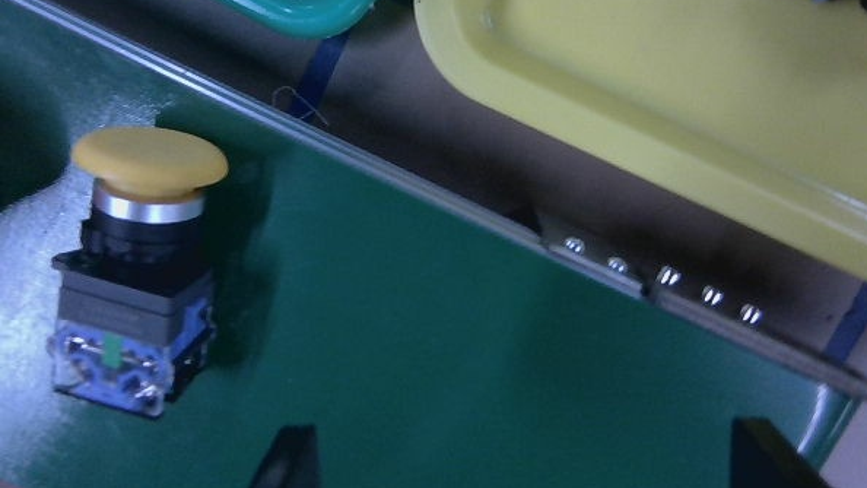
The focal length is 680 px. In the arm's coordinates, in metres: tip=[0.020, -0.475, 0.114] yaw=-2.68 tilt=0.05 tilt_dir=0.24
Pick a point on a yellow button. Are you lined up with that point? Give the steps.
Yellow button: at (148, 162)
Spot straight below the gripper: (517, 362)
Error right in the picture ≈ -0.097 m
Error up in the picture ≈ 0.065 m
Picture right, in the arm's axes = (cos(yaw), sin(yaw)) = (cos(-2.68), sin(-2.68)) = (-0.895, -0.445)
Picture up, in the arm's axes = (-sin(yaw), cos(yaw)) = (0.445, -0.895)
Move = error right × picture right + error up × picture up = -0.097 × (-0.895, -0.445) + 0.065 × (0.445, -0.895) = (0.116, -0.015) m
Goal = tip + move = (0.020, -0.475) + (0.116, -0.015) = (0.136, -0.490) m
Distance to move = √(0.116² + (-0.015)²) = 0.117 m
Lined up (within 0.02 m)? 0.117 ≥ 0.02, so no
